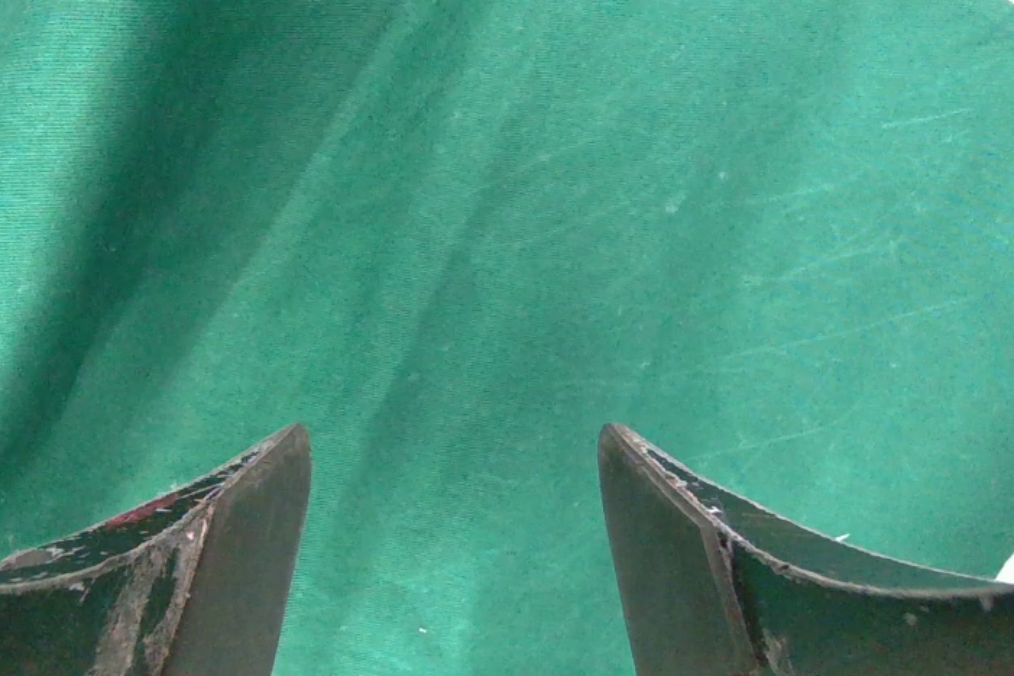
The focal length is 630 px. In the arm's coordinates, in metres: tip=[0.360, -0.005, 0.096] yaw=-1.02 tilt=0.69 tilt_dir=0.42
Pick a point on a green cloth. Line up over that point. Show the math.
Green cloth: pixel (450, 230)
Going straight down, the gripper lands at: (438, 382)
Offset right in the picture ≈ 0.004 m
Offset up in the picture ≈ 0.048 m
Picture right, in the arm's axes = (cos(yaw), sin(yaw)) = (cos(-1.02), sin(-1.02)) = (0.523, -0.852)
Picture up, in the arm's axes = (-sin(yaw), cos(yaw)) = (0.852, 0.523)
Move = offset right × picture right + offset up × picture up = 0.004 × (0.523, -0.852) + 0.048 × (0.852, 0.523) = (0.043, 0.022) m
Goal = tip + move = (0.360, -0.005) + (0.043, 0.022) = (0.403, 0.017) m
Length of the move = √(0.043² + 0.022²) = 0.048 m
Lined up already (within 0.02 m)? 0.048 ≥ 0.02, so no
